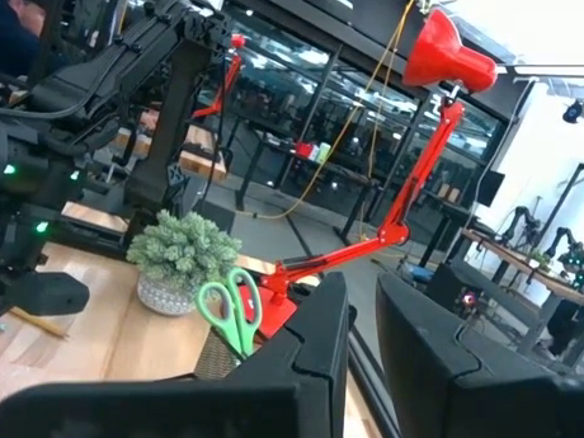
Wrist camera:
(1) Depth reading at point (389, 311)? Round it.
Solution: 0.1 metres.
(2) What's the depth of point (314, 201) in this frame? Round it.
Solution: 5.0 metres.
(3) what is distance between point (415, 380) and point (246, 202)
Round it.
Solution: 4.7 metres.
(4) Estimate the distance between the camera and point (533, 57). Round it.
Solution: 4.0 metres.
(5) Tell me if point (400, 258) is nearer to the camera than 10 metres.
Solution: Yep.
(6) Point (578, 116) is how far from the camera? Round it.
Solution: 4.3 metres.
(7) Please determine how far apart point (578, 116) and point (389, 311) are. Round it.
Solution: 5.5 metres.
(8) Along the viewing direction, how far away is point (246, 202)? Round it.
Solution: 4.7 metres.
